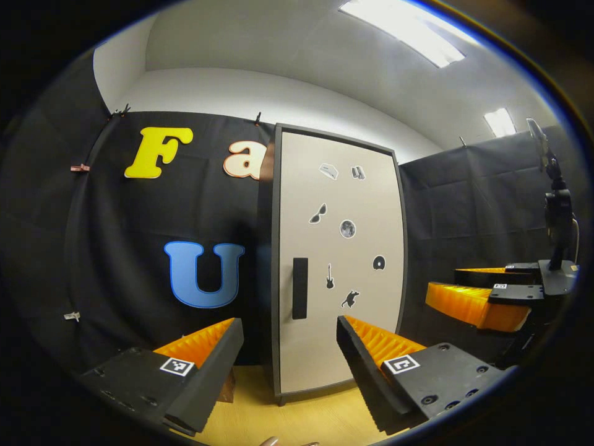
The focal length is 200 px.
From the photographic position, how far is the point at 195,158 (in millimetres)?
776

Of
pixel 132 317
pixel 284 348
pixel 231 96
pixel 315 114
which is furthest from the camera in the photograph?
pixel 315 114

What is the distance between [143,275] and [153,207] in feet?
1.032

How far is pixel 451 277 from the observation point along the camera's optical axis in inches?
36.50

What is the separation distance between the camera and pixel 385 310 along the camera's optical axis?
1.501ft

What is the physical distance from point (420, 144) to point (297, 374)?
2899mm

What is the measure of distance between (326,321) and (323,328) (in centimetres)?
2.3

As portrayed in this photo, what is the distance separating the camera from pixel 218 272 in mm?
744

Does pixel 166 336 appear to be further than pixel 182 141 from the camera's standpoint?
No

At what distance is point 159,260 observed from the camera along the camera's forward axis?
0.633 meters

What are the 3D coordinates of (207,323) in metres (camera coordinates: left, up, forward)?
(0.369, -0.479, 0.668)

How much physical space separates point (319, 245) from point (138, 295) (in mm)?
739

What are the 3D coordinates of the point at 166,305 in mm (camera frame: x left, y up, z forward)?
(518, -375, 605)

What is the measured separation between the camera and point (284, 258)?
1.334ft

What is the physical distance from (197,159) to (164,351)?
2.962 ft

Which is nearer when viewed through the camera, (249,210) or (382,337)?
(382,337)

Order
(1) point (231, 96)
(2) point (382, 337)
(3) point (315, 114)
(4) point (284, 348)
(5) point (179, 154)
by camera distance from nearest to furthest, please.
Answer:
1. (2) point (382, 337)
2. (4) point (284, 348)
3. (5) point (179, 154)
4. (1) point (231, 96)
5. (3) point (315, 114)

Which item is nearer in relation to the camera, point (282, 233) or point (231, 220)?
point (282, 233)

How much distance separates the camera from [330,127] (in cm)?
132.4

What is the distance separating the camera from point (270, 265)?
1.311 feet

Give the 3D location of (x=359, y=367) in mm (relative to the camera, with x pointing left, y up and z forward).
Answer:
(-37, -91, 79)

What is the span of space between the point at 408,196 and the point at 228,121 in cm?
132.6

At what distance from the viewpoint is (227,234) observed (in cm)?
79.4
